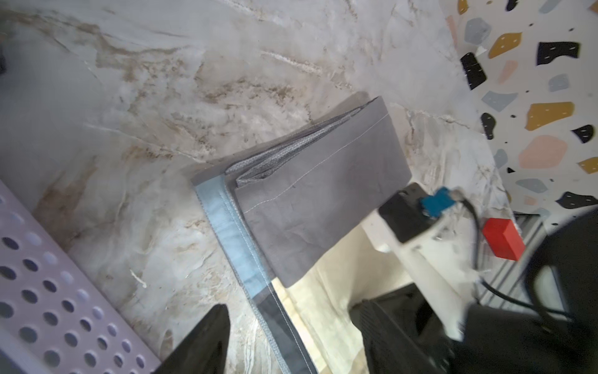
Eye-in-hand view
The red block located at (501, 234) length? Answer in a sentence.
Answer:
At its longest, the red block located at (501, 234) measures roughly 3 inches.
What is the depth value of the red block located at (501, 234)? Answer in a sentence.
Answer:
Relative to the camera, the red block located at (501, 234) sits at a depth of 12 inches.
